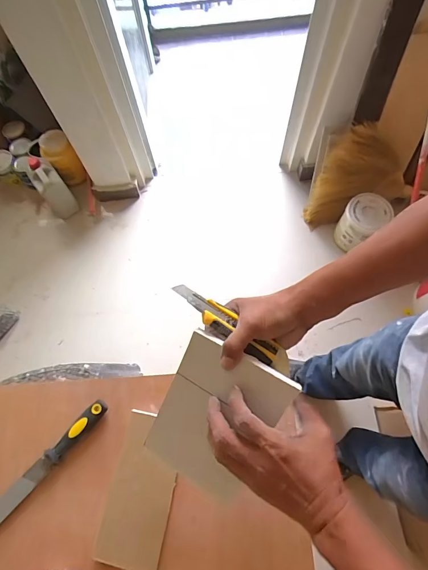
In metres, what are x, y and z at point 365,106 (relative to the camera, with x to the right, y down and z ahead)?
(0.497, -0.584, 1.121)

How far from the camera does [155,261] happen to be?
62.85 inches

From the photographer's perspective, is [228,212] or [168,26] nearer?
[228,212]

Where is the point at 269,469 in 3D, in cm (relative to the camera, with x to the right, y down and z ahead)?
(5.7, 19.0, 35.3)

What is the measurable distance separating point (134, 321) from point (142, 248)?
0.376 m

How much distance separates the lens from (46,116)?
1.480 meters

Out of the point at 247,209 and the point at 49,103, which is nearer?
the point at 49,103

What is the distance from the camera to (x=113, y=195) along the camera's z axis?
1657 millimetres

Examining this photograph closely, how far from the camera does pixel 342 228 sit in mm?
1416

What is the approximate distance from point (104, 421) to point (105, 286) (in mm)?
1059

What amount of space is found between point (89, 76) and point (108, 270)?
774 mm

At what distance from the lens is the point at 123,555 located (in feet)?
1.657

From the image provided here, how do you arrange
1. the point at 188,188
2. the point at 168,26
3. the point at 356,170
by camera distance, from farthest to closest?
the point at 168,26 → the point at 188,188 → the point at 356,170

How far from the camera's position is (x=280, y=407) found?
397 millimetres

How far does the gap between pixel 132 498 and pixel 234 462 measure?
0.835 ft

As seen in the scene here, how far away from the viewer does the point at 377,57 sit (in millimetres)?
994

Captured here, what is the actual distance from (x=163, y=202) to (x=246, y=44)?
1.306 m

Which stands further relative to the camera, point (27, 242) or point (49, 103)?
point (27, 242)

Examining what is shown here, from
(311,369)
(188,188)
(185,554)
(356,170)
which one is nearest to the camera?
(185,554)

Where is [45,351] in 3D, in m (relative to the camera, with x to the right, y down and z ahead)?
(-0.715, 0.284, 1.455)

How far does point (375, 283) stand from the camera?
0.408 m

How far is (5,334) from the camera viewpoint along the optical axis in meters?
1.456

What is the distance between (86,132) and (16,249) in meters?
0.642
